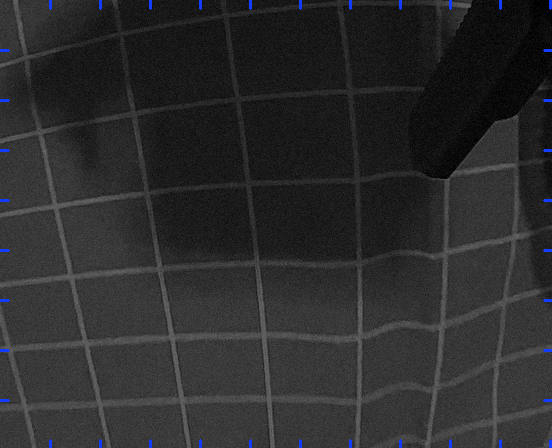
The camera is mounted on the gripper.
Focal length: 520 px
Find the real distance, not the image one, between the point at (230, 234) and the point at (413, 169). 76 mm
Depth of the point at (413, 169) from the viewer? 194 mm
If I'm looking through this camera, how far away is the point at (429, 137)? 105 mm
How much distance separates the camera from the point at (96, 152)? 200 mm
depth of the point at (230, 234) 207 mm
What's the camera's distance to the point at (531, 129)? 205 mm
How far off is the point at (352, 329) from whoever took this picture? 212 mm
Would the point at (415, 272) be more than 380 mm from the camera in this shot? No
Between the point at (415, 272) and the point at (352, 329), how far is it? 36 mm
